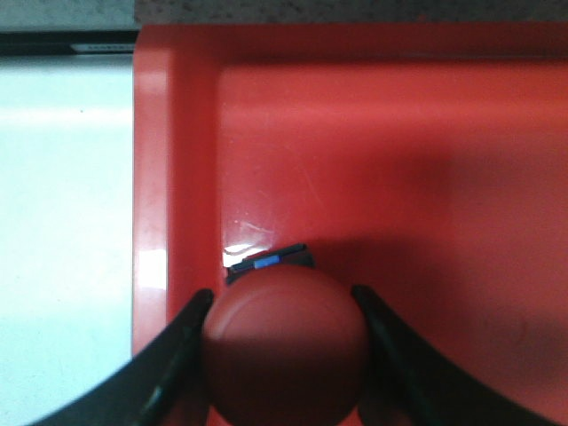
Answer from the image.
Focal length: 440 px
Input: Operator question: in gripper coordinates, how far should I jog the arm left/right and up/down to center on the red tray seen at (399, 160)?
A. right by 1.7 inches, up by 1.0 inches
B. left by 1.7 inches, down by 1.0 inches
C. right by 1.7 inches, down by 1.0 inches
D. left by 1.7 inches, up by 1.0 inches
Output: A. right by 1.7 inches, up by 1.0 inches
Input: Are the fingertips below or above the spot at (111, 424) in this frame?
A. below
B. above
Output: B. above
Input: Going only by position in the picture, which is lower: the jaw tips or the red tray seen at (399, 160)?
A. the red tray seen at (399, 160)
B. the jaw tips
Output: B. the jaw tips
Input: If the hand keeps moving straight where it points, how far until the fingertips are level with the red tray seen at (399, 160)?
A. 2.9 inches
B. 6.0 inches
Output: A. 2.9 inches
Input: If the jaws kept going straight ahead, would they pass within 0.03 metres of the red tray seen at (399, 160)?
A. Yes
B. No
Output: B. No
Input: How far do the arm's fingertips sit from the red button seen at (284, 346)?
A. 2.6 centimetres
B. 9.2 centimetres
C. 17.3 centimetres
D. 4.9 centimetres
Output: A. 2.6 centimetres
